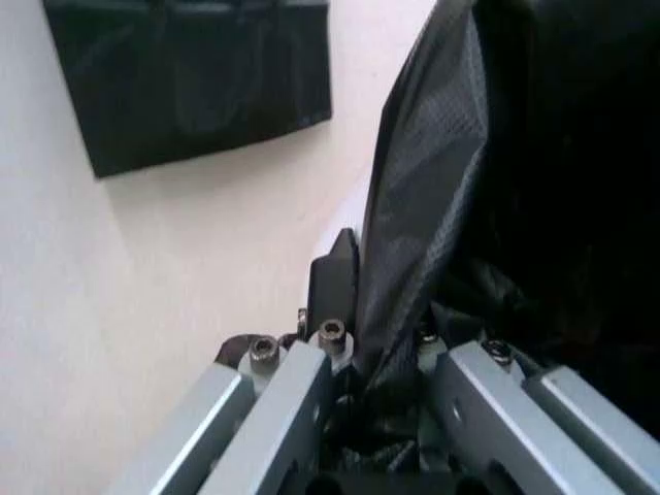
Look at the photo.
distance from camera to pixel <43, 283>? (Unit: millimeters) 380
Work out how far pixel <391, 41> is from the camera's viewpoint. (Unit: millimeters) 512
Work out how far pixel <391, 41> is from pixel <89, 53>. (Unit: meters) 0.392
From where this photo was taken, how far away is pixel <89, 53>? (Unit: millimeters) 311
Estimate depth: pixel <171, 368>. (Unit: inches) 19.2
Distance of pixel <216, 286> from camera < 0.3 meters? No.
